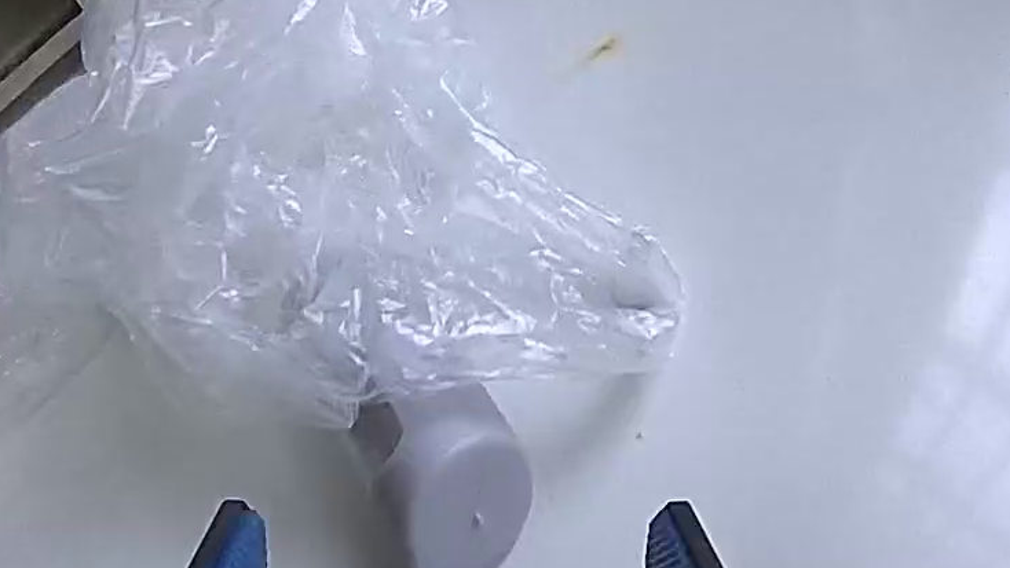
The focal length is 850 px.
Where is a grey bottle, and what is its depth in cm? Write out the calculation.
Pixel: (456, 502)
Endpoints: (388, 510), (525, 452)
Apparent size = sqrt((525 - 388)**2 + (510 - 452)**2) = 149 px
Actual size ~ 2.6 cm
Distance = focal length * actual size / apparent size = 850 * 2.6 / 149 = 14.8 cm
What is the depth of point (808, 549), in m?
0.143
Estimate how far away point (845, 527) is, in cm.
14.3
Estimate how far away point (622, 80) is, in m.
0.215
